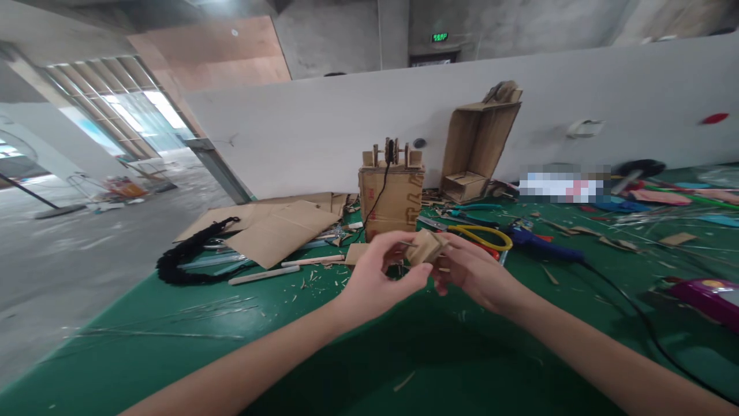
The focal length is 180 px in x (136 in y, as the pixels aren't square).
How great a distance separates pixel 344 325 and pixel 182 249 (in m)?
0.46

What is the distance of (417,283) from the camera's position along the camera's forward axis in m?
0.18

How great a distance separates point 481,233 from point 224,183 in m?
0.74

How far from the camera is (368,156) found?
27.1cm

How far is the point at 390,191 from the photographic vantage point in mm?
294

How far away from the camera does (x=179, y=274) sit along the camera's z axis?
0.36 metres

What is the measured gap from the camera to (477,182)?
46.4 centimetres

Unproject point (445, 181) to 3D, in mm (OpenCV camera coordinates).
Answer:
(232, -107, 540)

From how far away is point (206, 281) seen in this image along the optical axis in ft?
1.11

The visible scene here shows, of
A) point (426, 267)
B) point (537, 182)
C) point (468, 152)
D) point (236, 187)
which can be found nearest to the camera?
point (426, 267)

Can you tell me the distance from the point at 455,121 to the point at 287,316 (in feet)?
1.87

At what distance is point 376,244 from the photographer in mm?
197

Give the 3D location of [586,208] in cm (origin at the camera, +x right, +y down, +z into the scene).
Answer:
(53.6, -0.1, 44.4)

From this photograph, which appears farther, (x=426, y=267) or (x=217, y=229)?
(x=217, y=229)

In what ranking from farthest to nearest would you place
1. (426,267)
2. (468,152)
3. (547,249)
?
(468,152), (547,249), (426,267)

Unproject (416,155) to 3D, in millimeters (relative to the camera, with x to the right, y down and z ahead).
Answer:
(72, -102, 265)

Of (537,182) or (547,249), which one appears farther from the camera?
(537,182)

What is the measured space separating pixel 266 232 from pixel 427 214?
0.41 metres

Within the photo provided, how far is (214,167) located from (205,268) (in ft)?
1.25

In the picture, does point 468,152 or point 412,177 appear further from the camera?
point 468,152

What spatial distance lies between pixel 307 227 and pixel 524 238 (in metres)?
0.46

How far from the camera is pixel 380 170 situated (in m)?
0.28

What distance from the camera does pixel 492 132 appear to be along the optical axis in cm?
39.7
